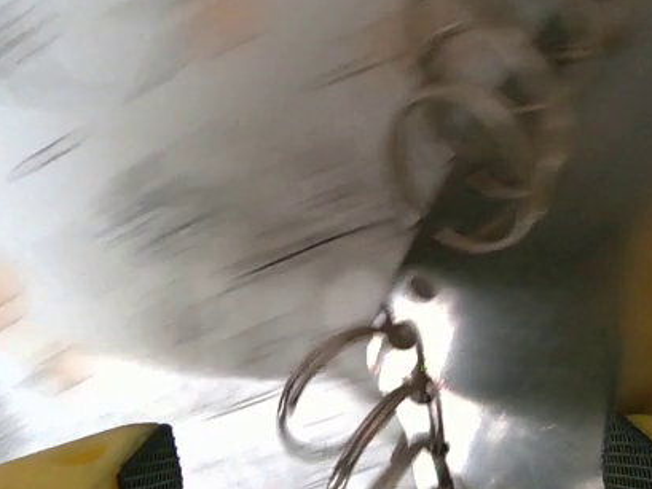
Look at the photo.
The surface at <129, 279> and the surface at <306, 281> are 3.1 centimeters apart.
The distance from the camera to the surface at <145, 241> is 10.5 centimeters.
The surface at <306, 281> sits 10.0 centimeters from the camera.
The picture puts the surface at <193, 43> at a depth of 9.1 centimeters.
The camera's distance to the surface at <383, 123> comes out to 8.8 centimeters.
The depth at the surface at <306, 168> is 9.3 centimeters.
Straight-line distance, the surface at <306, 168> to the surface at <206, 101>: 1.8 centimeters.
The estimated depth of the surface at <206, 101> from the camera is 9.4 centimeters.
